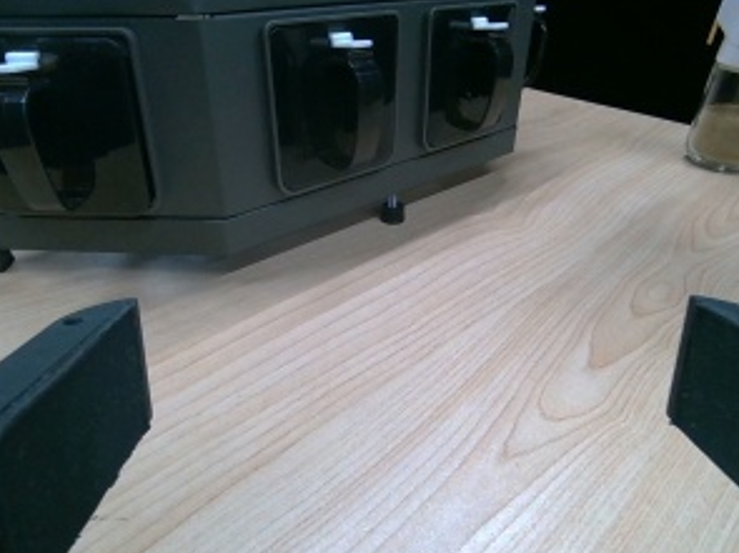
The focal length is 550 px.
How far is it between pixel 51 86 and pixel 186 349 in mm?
116

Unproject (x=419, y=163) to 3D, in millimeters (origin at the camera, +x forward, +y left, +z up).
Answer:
(335, -30, 69)

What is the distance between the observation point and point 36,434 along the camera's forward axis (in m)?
0.061

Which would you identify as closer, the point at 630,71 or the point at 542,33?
the point at 542,33

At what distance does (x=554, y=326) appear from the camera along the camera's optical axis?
10.10 inches

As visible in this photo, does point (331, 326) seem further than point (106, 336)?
Yes

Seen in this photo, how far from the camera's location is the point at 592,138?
20.55 inches

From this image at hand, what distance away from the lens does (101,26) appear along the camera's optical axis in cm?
20.8

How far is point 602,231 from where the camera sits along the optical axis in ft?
1.143

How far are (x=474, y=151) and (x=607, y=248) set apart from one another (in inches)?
4.20

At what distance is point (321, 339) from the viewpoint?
23.9cm

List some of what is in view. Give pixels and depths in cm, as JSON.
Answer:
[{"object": "rack", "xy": [219, 106], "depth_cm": 22.4}]

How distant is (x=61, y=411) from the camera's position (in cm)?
6.6

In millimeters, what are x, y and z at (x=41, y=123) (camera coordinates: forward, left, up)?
(201, 124, 58)

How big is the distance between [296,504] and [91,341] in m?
0.113

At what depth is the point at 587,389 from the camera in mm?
220

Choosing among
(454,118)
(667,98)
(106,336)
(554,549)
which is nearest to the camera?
(106,336)
